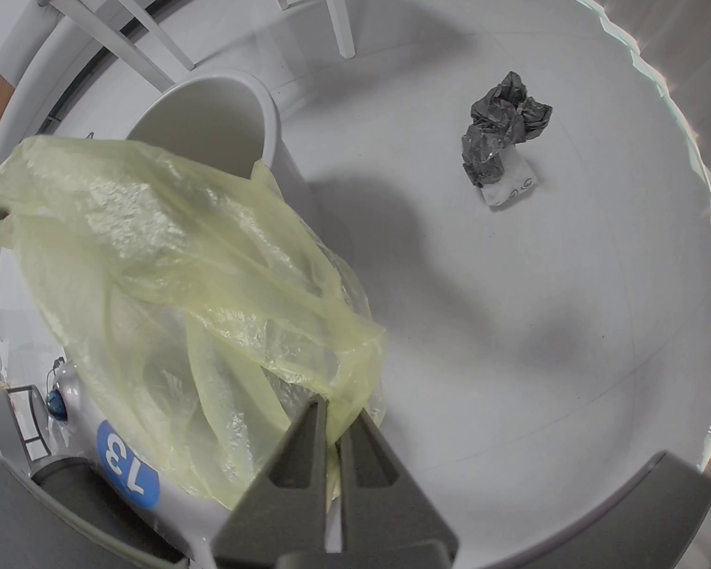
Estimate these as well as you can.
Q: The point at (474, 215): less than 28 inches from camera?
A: Yes.
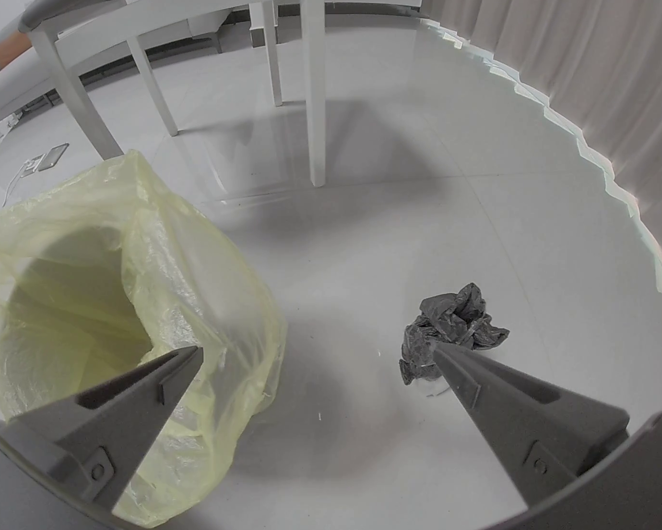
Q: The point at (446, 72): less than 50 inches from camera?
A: Yes.
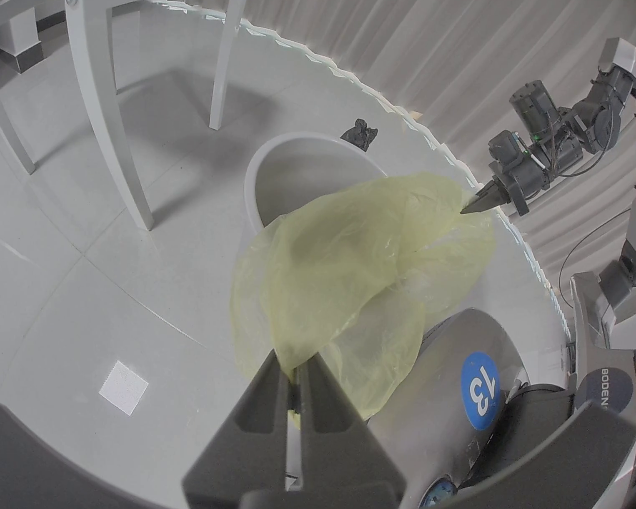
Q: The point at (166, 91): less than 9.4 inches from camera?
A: No.
